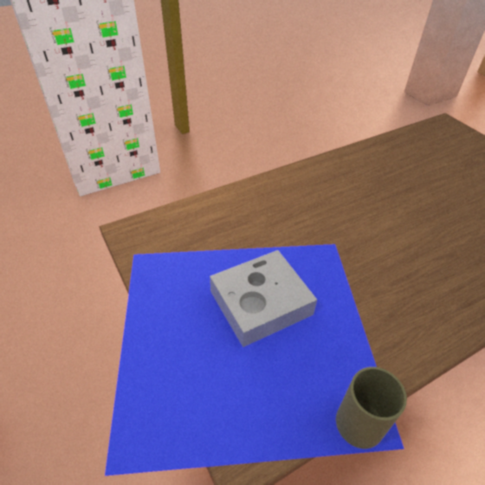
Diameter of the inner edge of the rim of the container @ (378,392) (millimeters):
63
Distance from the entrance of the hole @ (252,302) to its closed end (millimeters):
16
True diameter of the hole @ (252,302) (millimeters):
45
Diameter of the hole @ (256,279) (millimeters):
32
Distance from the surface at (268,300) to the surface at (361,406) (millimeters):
211
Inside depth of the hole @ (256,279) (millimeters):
27
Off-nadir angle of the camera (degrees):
44
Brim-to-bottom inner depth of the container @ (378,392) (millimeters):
100
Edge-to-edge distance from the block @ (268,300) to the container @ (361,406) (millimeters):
150
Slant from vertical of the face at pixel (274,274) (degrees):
90
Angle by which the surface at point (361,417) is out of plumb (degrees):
0
